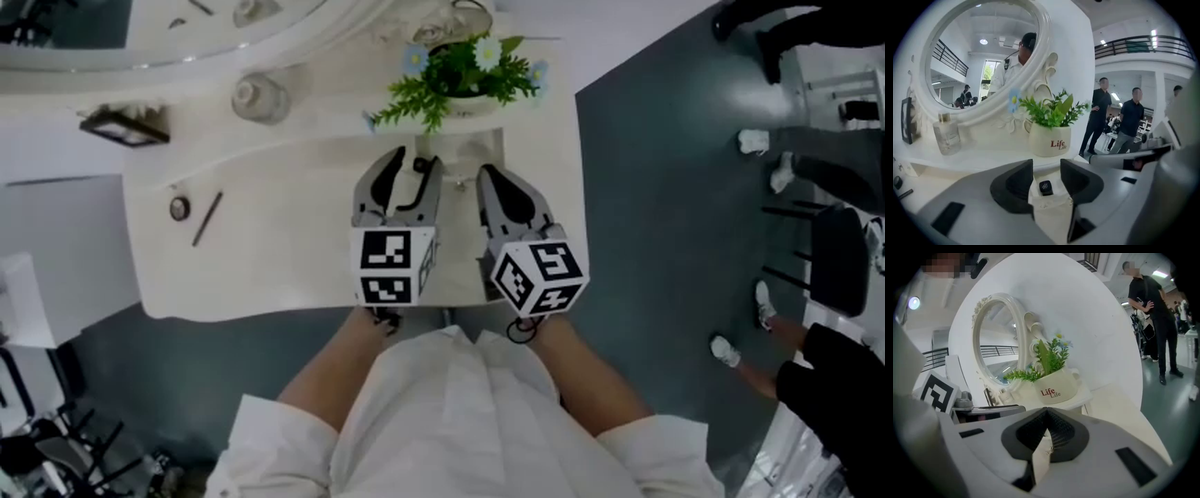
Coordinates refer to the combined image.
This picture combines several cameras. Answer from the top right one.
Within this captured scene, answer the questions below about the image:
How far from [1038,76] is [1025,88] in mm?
60

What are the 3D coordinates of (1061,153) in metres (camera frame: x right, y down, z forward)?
(0.044, 0.083, 0.185)

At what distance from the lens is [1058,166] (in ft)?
0.53

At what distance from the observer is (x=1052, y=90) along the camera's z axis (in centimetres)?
27.9

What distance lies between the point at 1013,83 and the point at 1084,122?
475mm

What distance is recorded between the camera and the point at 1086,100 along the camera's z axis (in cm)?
42.2

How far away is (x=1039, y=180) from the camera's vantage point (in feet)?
0.45

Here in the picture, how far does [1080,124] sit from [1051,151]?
0.35m

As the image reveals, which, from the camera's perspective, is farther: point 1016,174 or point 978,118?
point 978,118

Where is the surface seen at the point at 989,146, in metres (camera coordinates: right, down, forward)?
(-0.168, 0.073, 0.182)

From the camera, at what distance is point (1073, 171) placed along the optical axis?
0.06 meters

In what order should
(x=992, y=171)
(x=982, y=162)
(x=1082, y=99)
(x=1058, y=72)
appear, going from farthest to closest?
1. (x=1082, y=99)
2. (x=1058, y=72)
3. (x=982, y=162)
4. (x=992, y=171)

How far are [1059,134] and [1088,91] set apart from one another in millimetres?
422

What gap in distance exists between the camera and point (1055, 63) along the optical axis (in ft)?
0.74

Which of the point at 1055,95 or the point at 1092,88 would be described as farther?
the point at 1092,88

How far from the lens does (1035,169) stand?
0.14 m

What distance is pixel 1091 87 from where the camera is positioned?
420mm
